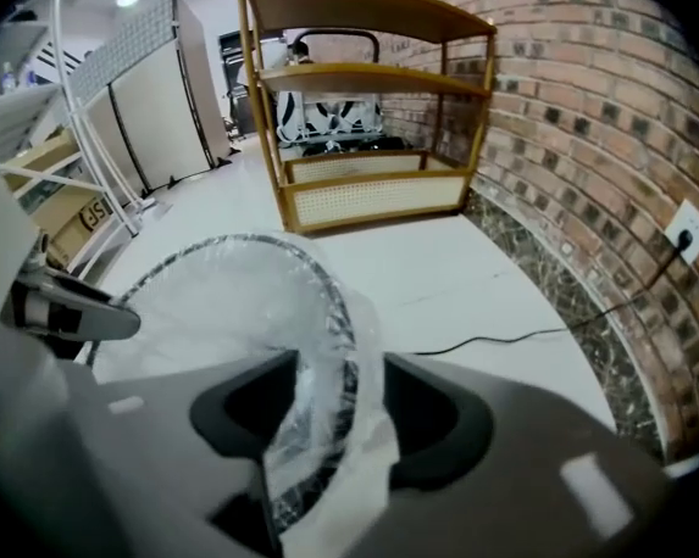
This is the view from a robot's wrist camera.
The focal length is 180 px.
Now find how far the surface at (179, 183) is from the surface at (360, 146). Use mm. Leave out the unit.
1780
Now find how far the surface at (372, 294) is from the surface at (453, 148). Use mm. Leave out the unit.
702
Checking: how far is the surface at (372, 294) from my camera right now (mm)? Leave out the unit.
436
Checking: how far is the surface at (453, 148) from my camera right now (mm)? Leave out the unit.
602
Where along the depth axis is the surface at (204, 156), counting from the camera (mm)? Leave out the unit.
1189
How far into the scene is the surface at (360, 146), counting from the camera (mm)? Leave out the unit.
845
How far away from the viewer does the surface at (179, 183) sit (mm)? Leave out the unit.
1250
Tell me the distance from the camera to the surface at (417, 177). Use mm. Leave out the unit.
489
